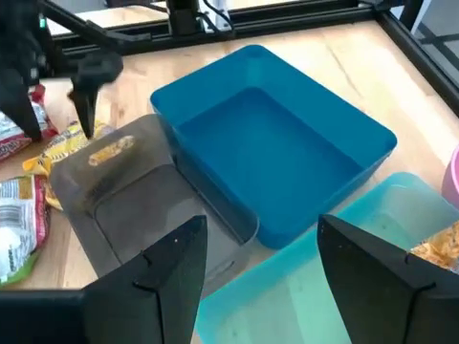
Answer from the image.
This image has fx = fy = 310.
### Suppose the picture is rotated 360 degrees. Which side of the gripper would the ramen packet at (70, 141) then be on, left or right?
left

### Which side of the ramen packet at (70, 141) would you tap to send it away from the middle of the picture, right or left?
right

